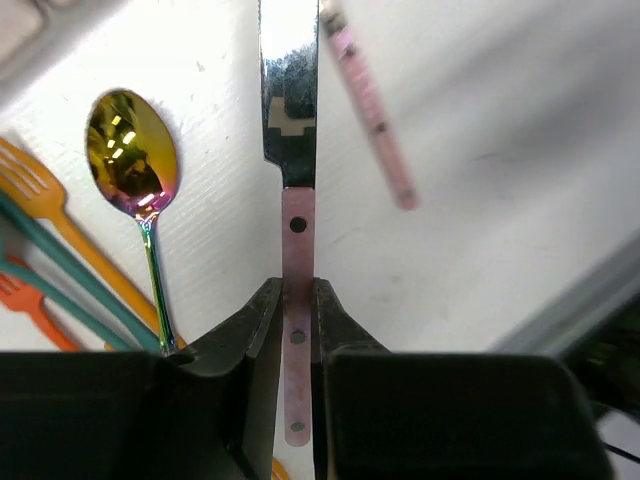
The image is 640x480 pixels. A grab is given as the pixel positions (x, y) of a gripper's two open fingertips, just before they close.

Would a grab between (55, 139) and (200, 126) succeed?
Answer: Yes

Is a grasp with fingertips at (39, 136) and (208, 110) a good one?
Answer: Yes

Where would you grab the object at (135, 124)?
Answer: [[84, 205], [195, 130]]

